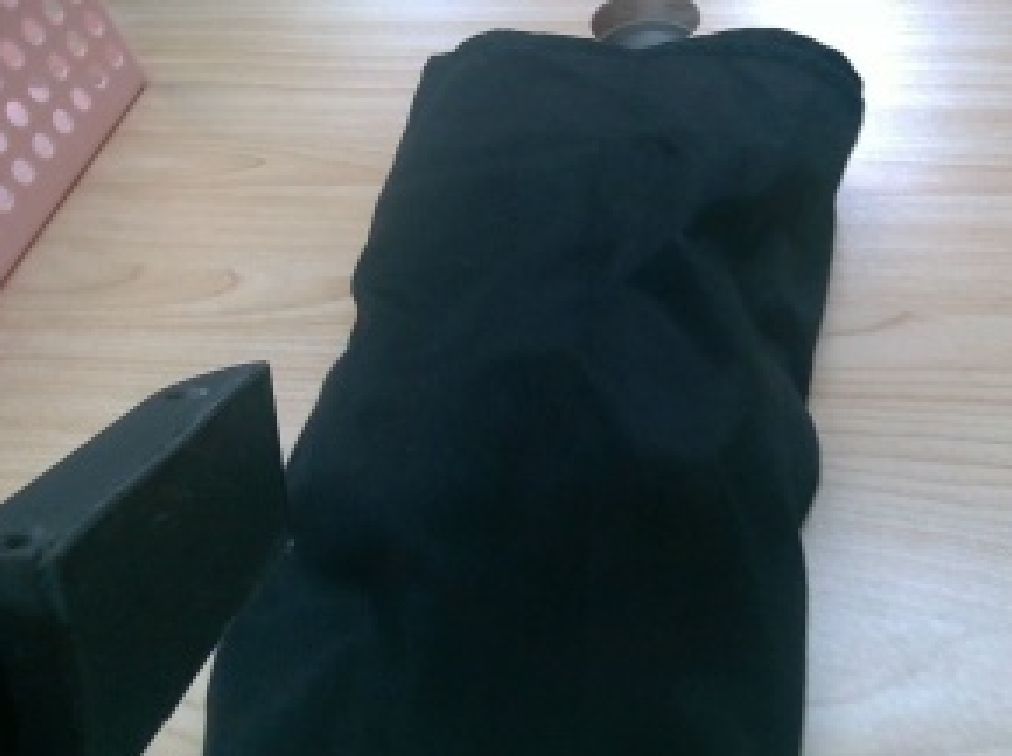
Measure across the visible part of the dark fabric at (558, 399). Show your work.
Real size: about 12.3 cm
Edges: (329, 377), (810, 424)
Size in pixels = sqrt((810 - 329)^2 + (424 - 377)^2) = 483 px
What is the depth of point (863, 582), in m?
0.19
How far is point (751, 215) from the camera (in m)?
0.20
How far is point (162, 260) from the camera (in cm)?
28.9
